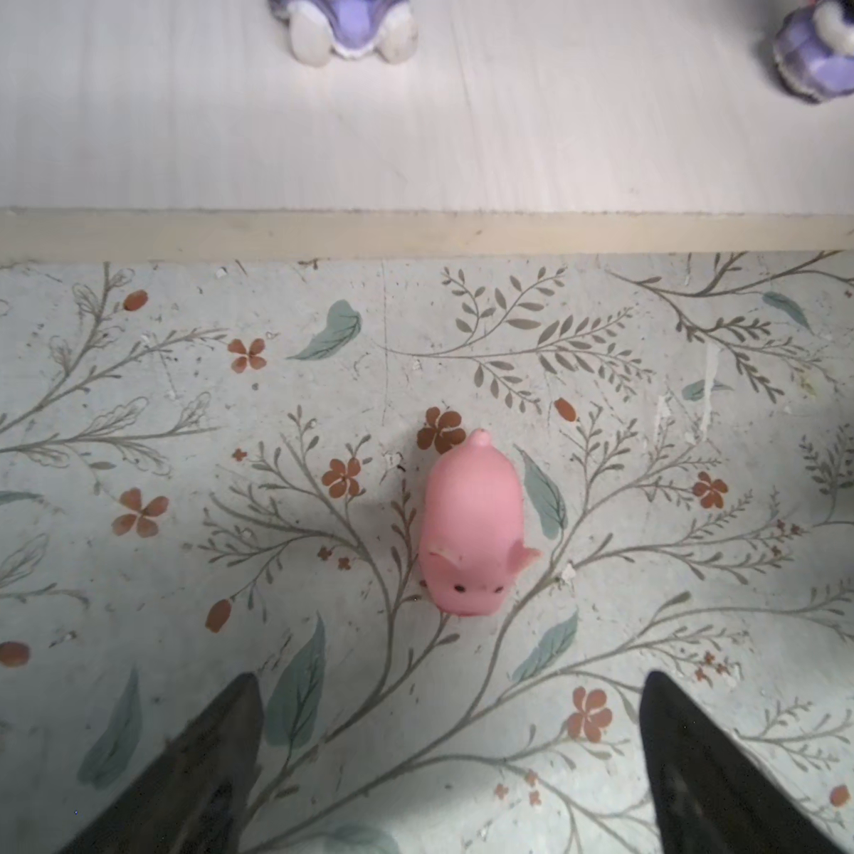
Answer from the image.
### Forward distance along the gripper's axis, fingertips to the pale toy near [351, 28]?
approx. 7.5 centimetres

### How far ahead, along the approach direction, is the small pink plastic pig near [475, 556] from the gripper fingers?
approx. 4.0 centimetres

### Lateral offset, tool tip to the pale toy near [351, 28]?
left by 2.1 centimetres

